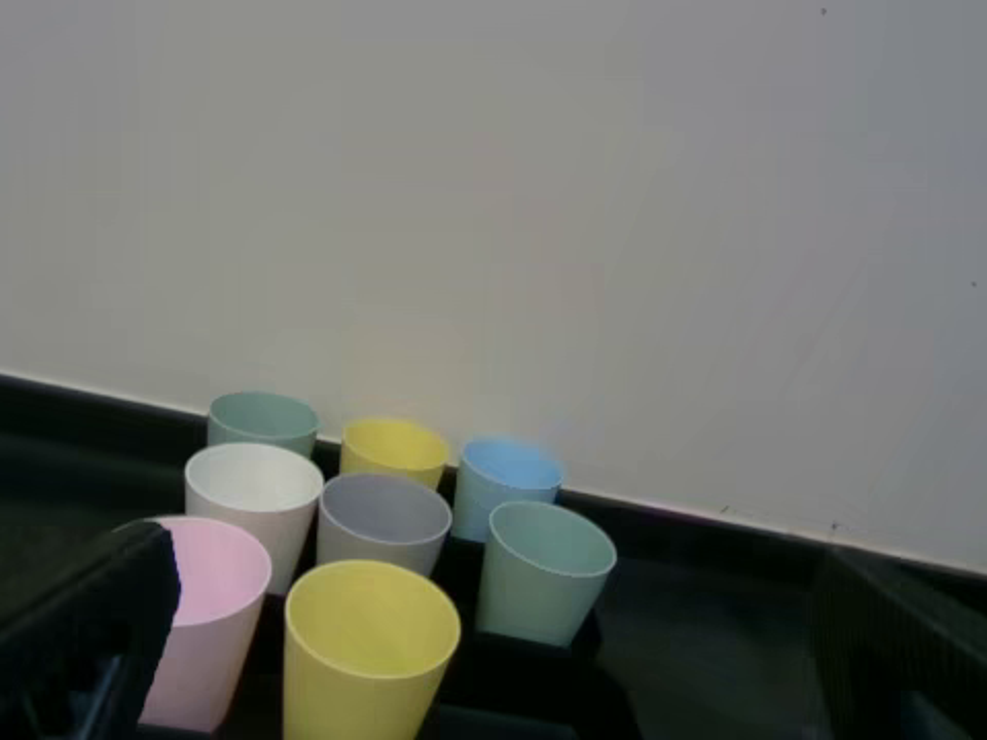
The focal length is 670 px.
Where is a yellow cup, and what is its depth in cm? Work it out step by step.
Pixel: (371, 615)
Opposite edges: (286, 650), (453, 650)
Size in pixels = 453 - 286 = 167 px
Real size ≈ 7.4 cm
Distance = focal length * real size / size in pixels = 670 * 7.4 / 167 = 29.7 cm
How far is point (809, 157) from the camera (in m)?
0.481
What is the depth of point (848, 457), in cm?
55.0
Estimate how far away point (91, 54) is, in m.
0.447
